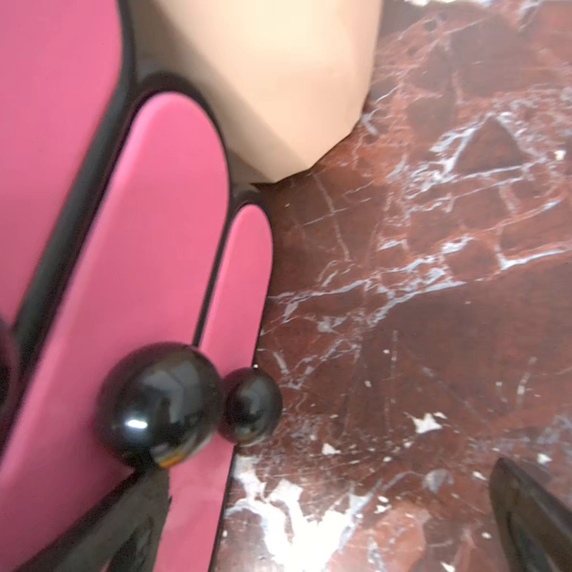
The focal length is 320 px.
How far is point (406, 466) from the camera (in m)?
0.154
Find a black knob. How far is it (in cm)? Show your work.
Location: (159, 406)
Edge pixels: (118, 364), (201, 447)
Span in pixels = √((201 - 118)² + (447 - 364)²) = 117 px
Actual span ≈ 3.1 cm
Depth = focal length · actual span / span in pixels = 320 · 3.1 / 117 = 8.5 cm
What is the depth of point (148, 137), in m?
0.087
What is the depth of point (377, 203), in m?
0.200
